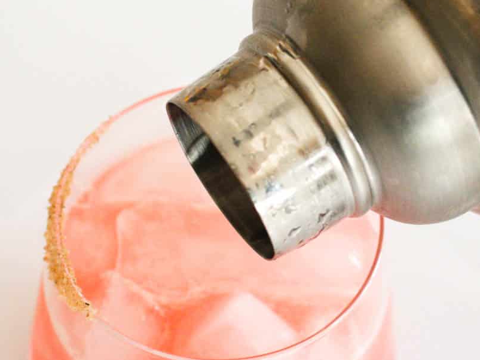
distance from camera to the glass rim at (83,304)? A rough figure will do.
43cm

How far away does point (474,324) sit from the point where this was shot? A rough figure will do.
52cm

Identify the one closer to the camera: point (296,221) or point (2,329).
Point (296,221)

Please estimate how far point (296,221) lies from the glass rim at (83,304). A rough figure will do.
6cm

Looking at this photo, what's the depth of point (223,343)? A rough figure will do.
45cm

